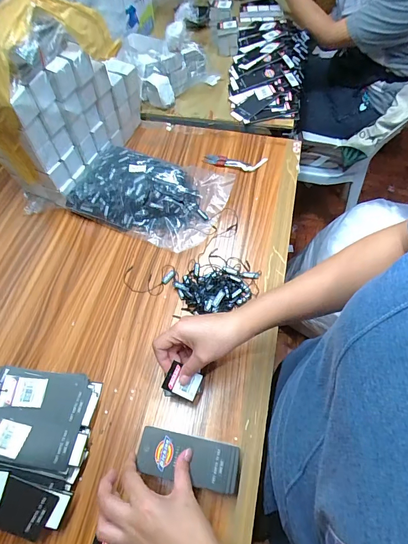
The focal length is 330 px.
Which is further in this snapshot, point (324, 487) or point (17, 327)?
point (17, 327)

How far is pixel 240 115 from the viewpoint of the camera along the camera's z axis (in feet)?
2.410

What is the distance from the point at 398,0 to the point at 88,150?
84.1 centimetres

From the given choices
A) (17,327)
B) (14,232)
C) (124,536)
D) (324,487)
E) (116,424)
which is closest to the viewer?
(324,487)

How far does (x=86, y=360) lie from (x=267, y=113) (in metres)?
0.631

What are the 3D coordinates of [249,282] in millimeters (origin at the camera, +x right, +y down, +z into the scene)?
(75, 18, 548)

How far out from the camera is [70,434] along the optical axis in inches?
16.31

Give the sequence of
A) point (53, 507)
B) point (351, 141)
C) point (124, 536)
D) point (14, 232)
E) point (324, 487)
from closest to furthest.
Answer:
point (324, 487), point (124, 536), point (53, 507), point (14, 232), point (351, 141)

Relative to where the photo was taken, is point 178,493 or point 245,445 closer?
point 178,493

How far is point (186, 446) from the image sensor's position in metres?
0.394

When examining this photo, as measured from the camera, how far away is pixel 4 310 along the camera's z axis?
54.0 centimetres

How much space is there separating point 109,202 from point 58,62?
0.219 m

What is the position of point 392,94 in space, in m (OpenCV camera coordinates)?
(0.600, -0.565, 1.046)

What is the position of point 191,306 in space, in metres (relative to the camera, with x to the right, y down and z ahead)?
(-0.020, 0.054, 0.524)

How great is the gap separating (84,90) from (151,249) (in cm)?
28.5

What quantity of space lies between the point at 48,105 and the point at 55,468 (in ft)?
1.671

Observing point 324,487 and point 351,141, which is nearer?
point 324,487

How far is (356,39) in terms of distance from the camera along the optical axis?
0.905 meters

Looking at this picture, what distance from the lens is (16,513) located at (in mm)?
365

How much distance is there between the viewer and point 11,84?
0.443 metres

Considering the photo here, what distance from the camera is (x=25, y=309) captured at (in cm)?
53.5

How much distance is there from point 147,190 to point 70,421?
1.253 ft

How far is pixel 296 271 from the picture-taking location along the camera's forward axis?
1.316m
